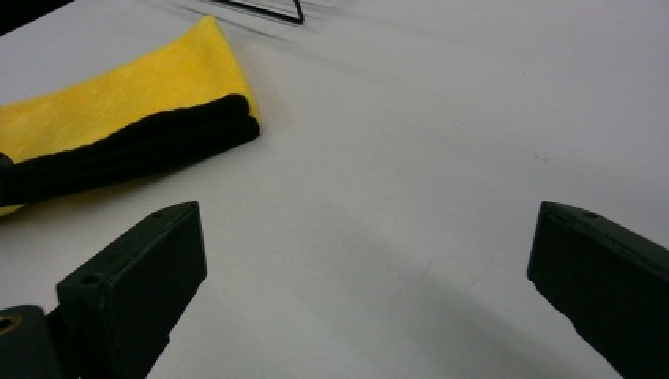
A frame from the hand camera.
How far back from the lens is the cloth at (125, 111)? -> 25.4 cm
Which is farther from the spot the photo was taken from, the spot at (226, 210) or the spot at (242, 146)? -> the spot at (242, 146)
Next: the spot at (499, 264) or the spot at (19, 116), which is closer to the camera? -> the spot at (499, 264)
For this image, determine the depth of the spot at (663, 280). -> 6.1 cm
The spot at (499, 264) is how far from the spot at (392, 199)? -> 5.7 cm
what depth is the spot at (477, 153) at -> 18.1 cm
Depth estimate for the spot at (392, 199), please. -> 17.5 cm
